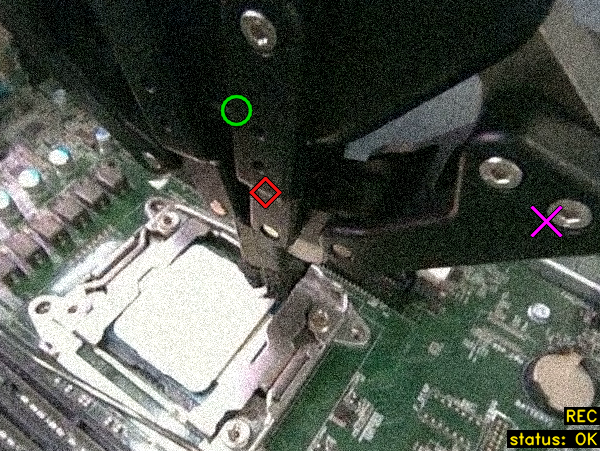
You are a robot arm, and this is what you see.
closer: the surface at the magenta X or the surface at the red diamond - the surface at the magenta X
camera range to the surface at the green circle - 3.2 inches
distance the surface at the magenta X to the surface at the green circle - 2.1 inches
